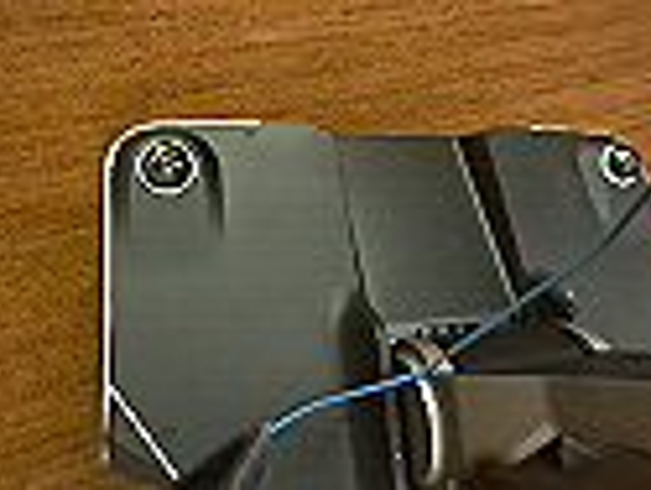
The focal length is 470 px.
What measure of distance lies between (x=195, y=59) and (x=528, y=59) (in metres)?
0.58

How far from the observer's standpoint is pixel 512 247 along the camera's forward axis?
0.53m

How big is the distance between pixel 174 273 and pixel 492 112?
50.0 cm

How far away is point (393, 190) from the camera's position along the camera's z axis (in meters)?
0.55

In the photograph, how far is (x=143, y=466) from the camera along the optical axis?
1.232 ft

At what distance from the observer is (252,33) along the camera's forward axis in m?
0.85

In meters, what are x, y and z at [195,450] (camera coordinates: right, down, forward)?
(-0.104, 0.165, 0.379)

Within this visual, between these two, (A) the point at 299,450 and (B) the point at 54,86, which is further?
(B) the point at 54,86

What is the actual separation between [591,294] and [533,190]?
13.5 centimetres

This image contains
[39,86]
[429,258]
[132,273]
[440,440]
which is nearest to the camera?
[440,440]

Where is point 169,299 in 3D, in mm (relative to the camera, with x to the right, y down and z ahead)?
(-136, 48, 414)

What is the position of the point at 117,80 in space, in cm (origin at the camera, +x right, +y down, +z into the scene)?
(-31.2, -24.6, 71.3)

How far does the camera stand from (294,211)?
0.47 m

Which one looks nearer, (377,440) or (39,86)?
(377,440)

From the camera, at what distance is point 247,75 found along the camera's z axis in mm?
703

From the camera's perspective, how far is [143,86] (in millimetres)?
648

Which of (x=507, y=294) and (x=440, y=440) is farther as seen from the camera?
(x=507, y=294)

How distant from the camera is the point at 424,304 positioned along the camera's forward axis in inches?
19.56

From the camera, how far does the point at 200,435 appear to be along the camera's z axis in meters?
0.38

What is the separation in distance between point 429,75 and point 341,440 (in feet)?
1.85

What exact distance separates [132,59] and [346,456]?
0.69 meters

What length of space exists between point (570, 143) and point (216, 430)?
0.54 metres

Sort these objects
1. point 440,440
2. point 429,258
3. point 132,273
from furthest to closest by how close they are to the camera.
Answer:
1. point 429,258
2. point 132,273
3. point 440,440
